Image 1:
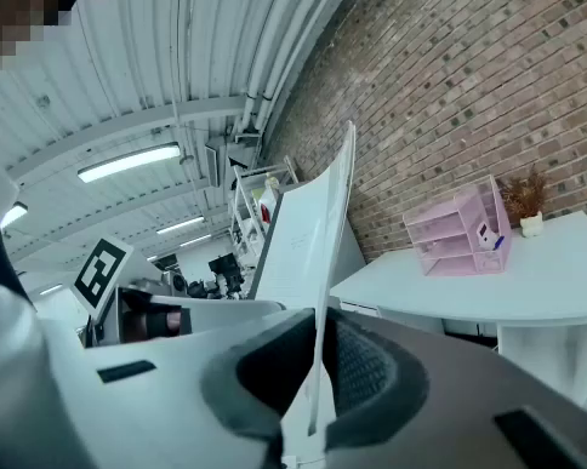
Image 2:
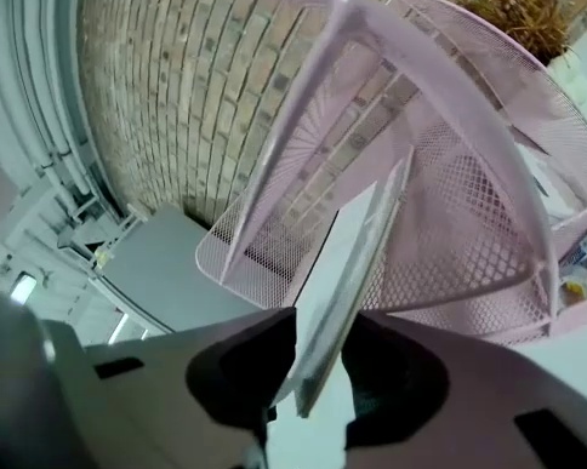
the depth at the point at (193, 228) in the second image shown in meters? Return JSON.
{"value_m": 0.893}
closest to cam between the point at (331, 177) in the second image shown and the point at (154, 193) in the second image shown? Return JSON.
{"value": "point at (331, 177) in the second image shown"}
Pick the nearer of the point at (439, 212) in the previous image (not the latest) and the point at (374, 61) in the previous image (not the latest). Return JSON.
{"value": "point at (439, 212) in the previous image (not the latest)"}
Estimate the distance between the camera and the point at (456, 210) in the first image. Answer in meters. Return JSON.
{"value_m": 0.434}
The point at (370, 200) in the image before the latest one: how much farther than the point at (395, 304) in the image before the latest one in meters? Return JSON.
{"value_m": 0.632}
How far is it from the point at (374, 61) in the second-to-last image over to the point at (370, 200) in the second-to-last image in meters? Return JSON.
{"value_m": 0.933}
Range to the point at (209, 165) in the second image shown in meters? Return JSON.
{"value_m": 0.656}
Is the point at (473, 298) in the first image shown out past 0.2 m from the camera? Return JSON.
{"value": true}
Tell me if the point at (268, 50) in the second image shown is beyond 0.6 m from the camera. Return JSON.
{"value": false}
